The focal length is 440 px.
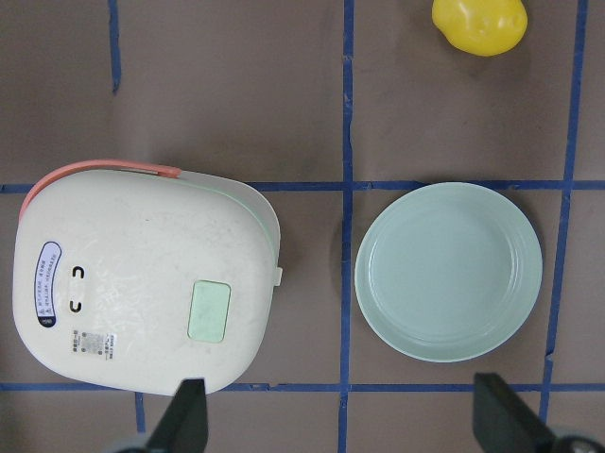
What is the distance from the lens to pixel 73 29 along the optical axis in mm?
454

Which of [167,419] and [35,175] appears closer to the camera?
[167,419]

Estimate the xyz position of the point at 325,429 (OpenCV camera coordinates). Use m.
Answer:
(0.021, 0.250, 0.528)

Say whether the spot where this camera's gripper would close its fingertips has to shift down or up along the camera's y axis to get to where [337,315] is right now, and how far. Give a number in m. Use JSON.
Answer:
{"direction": "down", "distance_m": 0.046}

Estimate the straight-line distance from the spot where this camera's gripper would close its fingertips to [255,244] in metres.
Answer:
0.165

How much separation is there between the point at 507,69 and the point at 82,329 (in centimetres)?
45.9

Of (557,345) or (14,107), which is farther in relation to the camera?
(557,345)

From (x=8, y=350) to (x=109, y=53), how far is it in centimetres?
36.7

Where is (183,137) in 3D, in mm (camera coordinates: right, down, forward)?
(-134, -93, 471)

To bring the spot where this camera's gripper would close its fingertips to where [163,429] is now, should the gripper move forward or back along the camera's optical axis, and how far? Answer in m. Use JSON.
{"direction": "back", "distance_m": 0.046}

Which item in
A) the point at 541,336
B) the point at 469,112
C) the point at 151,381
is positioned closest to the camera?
the point at 151,381

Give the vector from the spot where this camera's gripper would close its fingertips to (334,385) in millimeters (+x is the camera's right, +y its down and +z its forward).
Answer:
(20, 132, 358)

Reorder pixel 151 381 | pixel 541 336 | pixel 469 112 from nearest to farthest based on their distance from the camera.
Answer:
pixel 151 381 < pixel 469 112 < pixel 541 336

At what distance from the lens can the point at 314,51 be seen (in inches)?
17.86

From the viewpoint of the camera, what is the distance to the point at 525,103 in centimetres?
45.8

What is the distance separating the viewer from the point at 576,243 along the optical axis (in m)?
0.483

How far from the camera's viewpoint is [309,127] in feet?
1.532

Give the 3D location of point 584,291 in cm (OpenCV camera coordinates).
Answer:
(31.3, 7.7, 49.2)

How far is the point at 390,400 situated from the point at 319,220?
9.21 inches

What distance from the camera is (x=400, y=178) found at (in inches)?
18.69

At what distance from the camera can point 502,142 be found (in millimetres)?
466

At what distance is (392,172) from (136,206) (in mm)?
276

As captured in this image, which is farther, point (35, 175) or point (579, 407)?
point (579, 407)

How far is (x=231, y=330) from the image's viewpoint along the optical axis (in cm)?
31.3

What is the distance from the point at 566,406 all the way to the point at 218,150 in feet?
1.653

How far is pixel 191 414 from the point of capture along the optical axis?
0.128 meters

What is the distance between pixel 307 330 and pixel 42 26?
0.436 m
